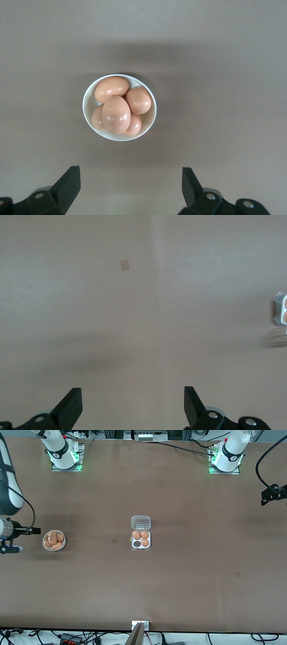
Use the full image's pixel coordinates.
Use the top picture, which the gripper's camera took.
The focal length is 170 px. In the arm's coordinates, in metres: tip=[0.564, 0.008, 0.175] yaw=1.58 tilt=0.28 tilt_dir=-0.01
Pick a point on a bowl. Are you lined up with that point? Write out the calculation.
Bowl: pixel (152, 118)
Spot straight below the gripper: (137, 114)
Offset right in the picture ≈ 0.026 m
Offset up in the picture ≈ -0.009 m
Picture right, in the arm's axes = (cos(yaw), sin(yaw)) = (cos(1.58), sin(1.58)) = (-0.009, 1.000)
Picture up, in the arm's axes = (-sin(yaw), cos(yaw)) = (-1.000, -0.009)
Move = offset right * picture right + offset up * picture up = 0.026 * (-0.009, 1.000) + (-0.009) * (-1.000, -0.009) = (0.009, 0.026) m
Goal = tip + move = (0.564, 0.008) + (0.009, 0.026) = (0.573, 0.034) m
Distance to move = sqrt(0.009^2 + 0.026^2) = 0.028 m
Lined up (within 0.02 m)? 0.028 >= 0.02, so no
